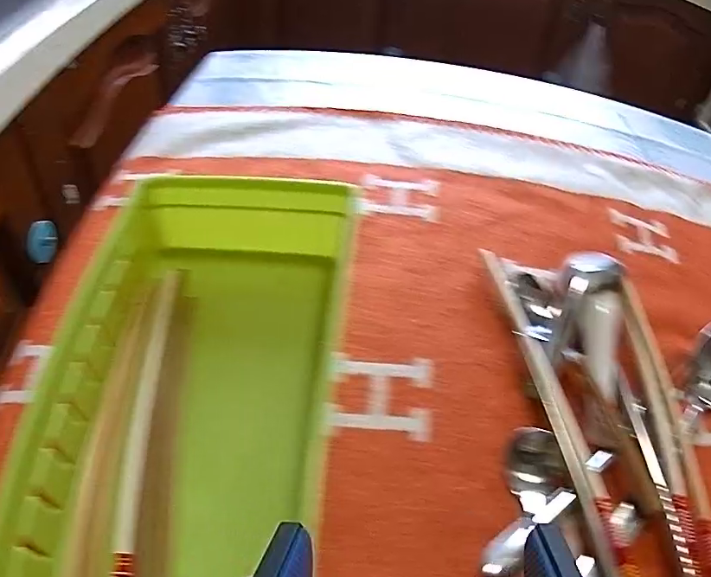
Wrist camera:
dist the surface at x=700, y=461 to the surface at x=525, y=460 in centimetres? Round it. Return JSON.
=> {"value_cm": 10}
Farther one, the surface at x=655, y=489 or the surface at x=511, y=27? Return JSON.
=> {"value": "surface at x=511, y=27"}
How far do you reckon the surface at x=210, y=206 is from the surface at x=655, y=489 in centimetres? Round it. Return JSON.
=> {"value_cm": 26}
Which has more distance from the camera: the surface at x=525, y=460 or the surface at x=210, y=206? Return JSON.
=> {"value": "surface at x=210, y=206"}
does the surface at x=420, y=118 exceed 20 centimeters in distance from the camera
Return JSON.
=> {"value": true}
